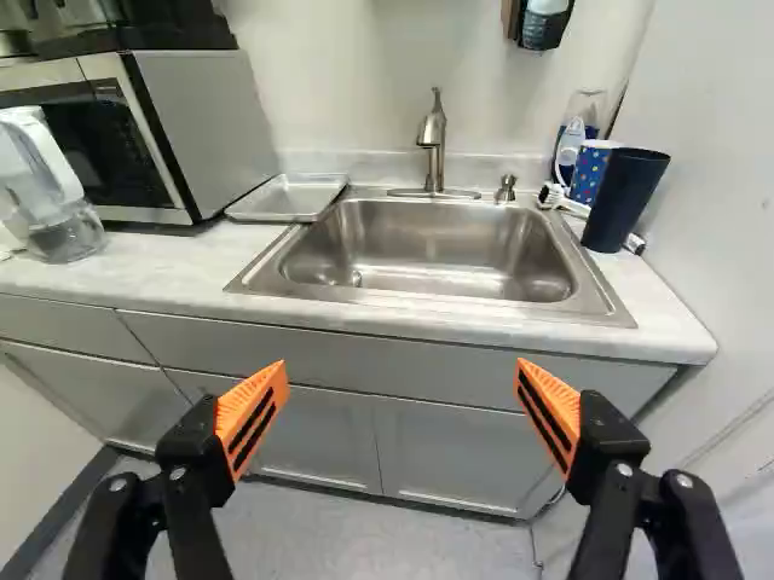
**Question:** Can you tell whether the dark cup located at (635,169) is broader than 1 inch?
**Answer:** yes

**Question:** For this image, determine the depth of the dark cup located at (635,169). Answer in a sentence.
**Answer:** The dark cup located at (635,169) has a depth from the camera of 17.5 inches.

**Question:** How far is the dotted blue cup located at (593,162) to the dark cup located at (635,169)? Answer in a sentence.
**Answer:** The segment joining the dotted blue cup located at (593,162) and the dark cup located at (635,169) has a length of 8.7 inches.

**Question:** For this photo, is the dotted blue cup located at (593,162) or the faucet located at (431,138) closer to the camera? Answer in a sentence.
**Answer:** Between the dotted blue cup located at (593,162) and the faucet located at (431,138), the one that comes first in depth is the faucet.

